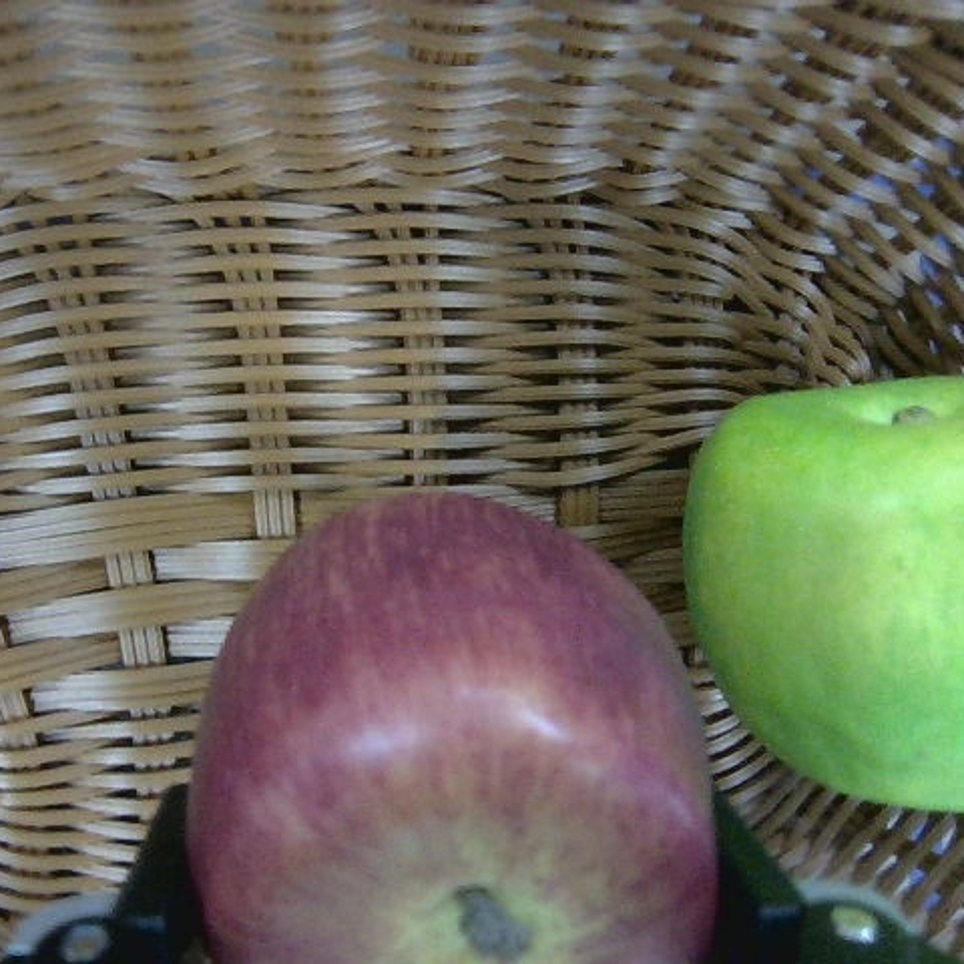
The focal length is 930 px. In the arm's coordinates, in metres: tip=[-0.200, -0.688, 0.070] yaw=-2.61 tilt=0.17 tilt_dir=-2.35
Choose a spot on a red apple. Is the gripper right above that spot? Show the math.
Red apple: at (448, 768)
Where the gripper would land: (434, 818)
Gap right in the picture ~ -0.008 m
Gap up in the picture ~ 0.027 m
Picture right, in the arm's axes = (cos(yaw), sin(yaw)) = (cos(-2.61), sin(-2.61)) = (-0.862, -0.507)
Picture up, in the arm's axes = (-sin(yaw), cos(yaw)) = (0.507, -0.862)
Move = gap right * picture right + gap up * picture up = -0.008 * (-0.862, -0.507) + 0.027 * (0.507, -0.862) = (0.021, -0.019) m
Goal = tip + move = (-0.200, -0.688) + (0.021, -0.019) = (-0.179, -0.707) m
Length of the move = sqrt(0.021**2 + (-0.019)**2) = 0.028 m
Lined up (within 0.02 m)? 0.028 >= 0.02, so no
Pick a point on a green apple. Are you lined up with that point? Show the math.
Green apple: at (846, 513)
Where the gripper would land: (434, 818)
Gap right in the picture ~ 0.071 m
Gap up in the picture ~ 0.051 m
Picture right, in the arm's axes = (cos(yaw), sin(yaw)) = (cos(-2.61), sin(-2.61)) = (-0.862, -0.507)
Picture up, in the arm's axes = (-sin(yaw), cos(yaw)) = (0.507, -0.862)
Move = gap right * picture right + gap up * picture up = 0.071 * (-0.862, -0.507) + 0.051 * (0.507, -0.862) = (-0.035, -0.080) m
Goal = tip + move = (-0.200, -0.688) + (-0.035, -0.080) = (-0.235, -0.768) m
Length of the move = sqrt((-0.035)**2 + (-0.080)**2) = 0.087 m
Lined up (within 0.02 m)? 0.087 >= 0.02, so no
